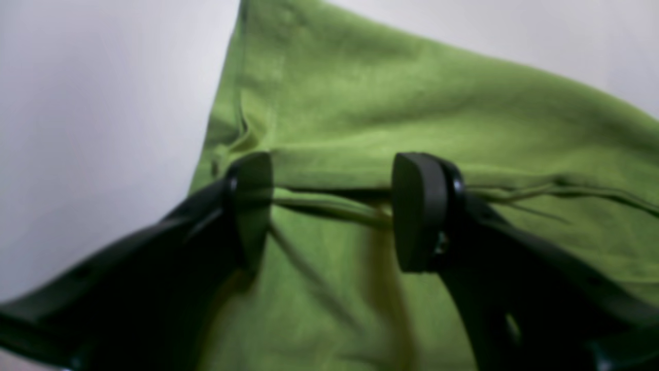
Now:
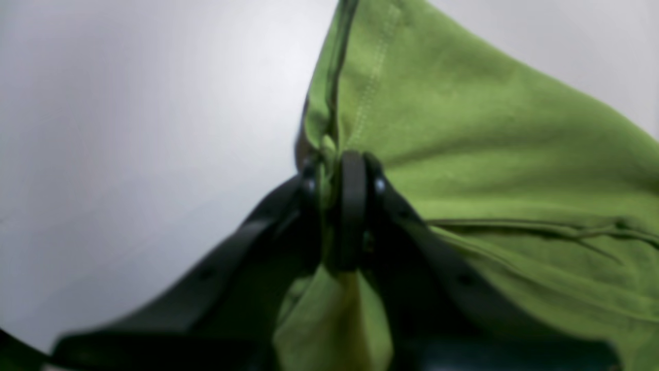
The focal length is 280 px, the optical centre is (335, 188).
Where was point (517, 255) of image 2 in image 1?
hidden
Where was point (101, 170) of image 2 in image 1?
[23, 202]
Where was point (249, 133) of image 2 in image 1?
[162, 148]
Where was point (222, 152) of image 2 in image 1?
[137, 169]
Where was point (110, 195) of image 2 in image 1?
[34, 223]
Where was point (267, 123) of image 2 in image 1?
[178, 136]
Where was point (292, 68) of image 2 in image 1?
[198, 81]
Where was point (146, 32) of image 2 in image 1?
[53, 68]
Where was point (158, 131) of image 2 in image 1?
[74, 158]
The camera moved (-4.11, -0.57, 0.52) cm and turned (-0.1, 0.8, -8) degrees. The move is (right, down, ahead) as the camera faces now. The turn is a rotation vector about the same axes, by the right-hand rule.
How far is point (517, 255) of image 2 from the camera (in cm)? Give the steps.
In image 1: hidden, so can't triangulate
Depth ≈ 14.3 cm
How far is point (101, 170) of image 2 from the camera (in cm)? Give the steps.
In image 1: (23, 202)
Lens distortion: too large to triangulate
Depth ≈ 10.9 cm
